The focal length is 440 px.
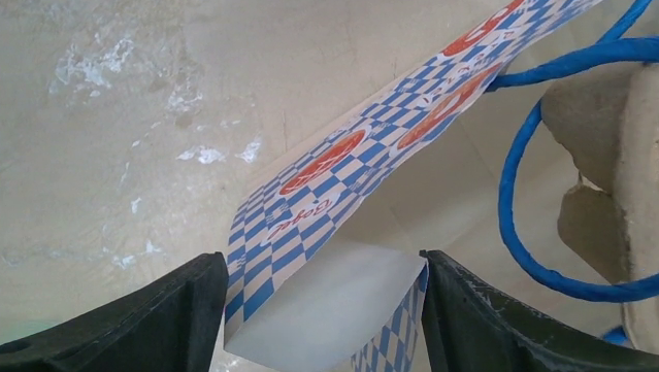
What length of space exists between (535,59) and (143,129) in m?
0.35

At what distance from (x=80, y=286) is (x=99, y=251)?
33 millimetres

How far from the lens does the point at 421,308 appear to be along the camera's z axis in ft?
0.49

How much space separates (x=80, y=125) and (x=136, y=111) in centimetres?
4.6

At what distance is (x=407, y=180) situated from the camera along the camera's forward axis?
400 millimetres

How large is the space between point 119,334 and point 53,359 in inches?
0.68

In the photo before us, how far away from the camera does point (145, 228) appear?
0.38 metres

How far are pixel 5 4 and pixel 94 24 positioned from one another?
70 millimetres

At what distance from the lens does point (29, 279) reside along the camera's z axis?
14.77 inches

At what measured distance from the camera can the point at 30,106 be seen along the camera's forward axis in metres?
0.37

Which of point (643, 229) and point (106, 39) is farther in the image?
point (106, 39)

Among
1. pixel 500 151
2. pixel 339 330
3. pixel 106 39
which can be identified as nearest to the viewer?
pixel 339 330

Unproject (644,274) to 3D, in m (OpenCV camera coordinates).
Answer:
(0.073, 0.021, 0.099)

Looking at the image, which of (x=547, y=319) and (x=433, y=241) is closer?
(x=547, y=319)

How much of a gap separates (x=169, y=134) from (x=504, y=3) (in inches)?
12.75

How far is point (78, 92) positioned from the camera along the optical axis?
0.37 meters

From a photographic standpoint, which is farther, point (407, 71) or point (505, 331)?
point (407, 71)

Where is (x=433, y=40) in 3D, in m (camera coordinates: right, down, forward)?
(0.095, -0.132, 0.397)

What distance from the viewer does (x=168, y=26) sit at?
378 millimetres

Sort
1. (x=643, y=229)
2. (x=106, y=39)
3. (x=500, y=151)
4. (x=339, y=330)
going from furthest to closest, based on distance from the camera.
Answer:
1. (x=500, y=151)
2. (x=106, y=39)
3. (x=339, y=330)
4. (x=643, y=229)

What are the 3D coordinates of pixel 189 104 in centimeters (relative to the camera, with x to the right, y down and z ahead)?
(-11.9, -6.9, 38.1)

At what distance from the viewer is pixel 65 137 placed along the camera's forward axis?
37.4cm

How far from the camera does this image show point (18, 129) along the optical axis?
14.60 inches
